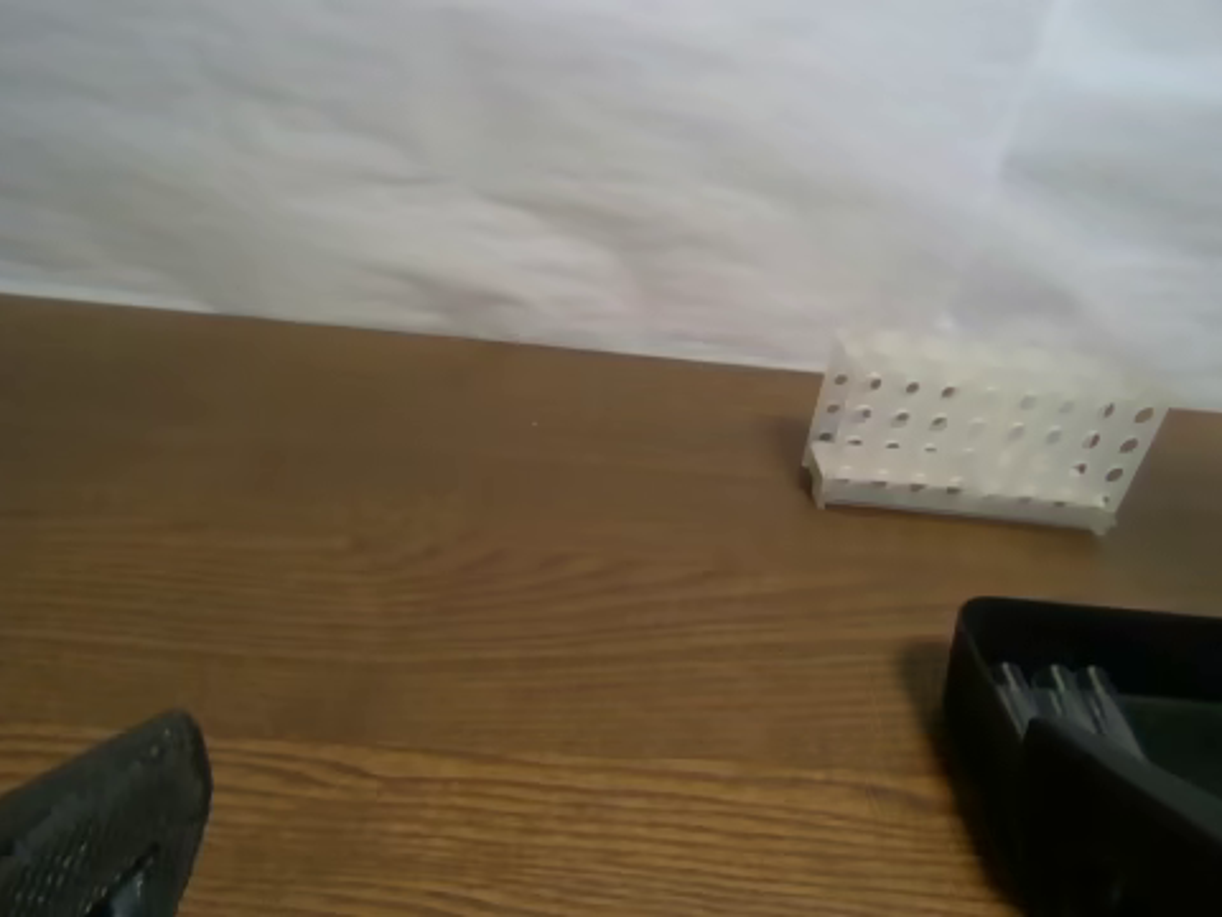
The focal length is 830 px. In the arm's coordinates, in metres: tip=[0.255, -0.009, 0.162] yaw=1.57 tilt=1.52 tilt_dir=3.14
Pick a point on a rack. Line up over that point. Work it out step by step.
Rack: pixel (981, 431)
Going straight down, the gripper lands: below the image
Error right in the image: about 0.213 m
Error up in the image: about 0.350 m
Image right, in the arm's axes = (cos(yaw), sin(yaw)) = (cos(1.57), sin(1.57)) = (0.001, 1.000)
Image up, in the arm's axes = (-sin(yaw), cos(yaw)) = (-1.000, 0.001)
Move = error right * image right + error up * image up = 0.213 * (0.001, 1.000) + 0.350 * (-1.000, 0.001) = (-0.350, 0.213) m
Target = tip + move = (0.255, -0.009) + (-0.350, 0.213) = (-0.095, 0.204) m
Distance to move = sqrt((-0.350)^2 + 0.213^2) = 0.410 m
Already lined up (within 0.02 m)? 0.410 >= 0.02, so no
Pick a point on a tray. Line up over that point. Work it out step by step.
Tray: pixel (1083, 668)
Going straight down, the gripper lands: below the image
Error right in the image: about 0.220 m
Error up in the image: about 0.206 m
Image right, in the arm's axes = (cos(yaw), sin(yaw)) = (cos(1.57), sin(1.57)) = (0.001, 1.000)
Image up, in the arm's axes = (-sin(yaw), cos(yaw)) = (-1.000, 0.001)
Move = error right * image right + error up * image up = 0.220 * (0.001, 1.000) + 0.206 * (-1.000, 0.001) = (-0.206, 0.220) m
Target = tip + move = (0.255, -0.009) + (-0.206, 0.220) = (0.049, 0.211) m
Distance to move = sqrt((-0.206)^2 + 0.220^2) = 0.301 m
Already lined up (within 0.02 m)? 0.301 >= 0.02, so no
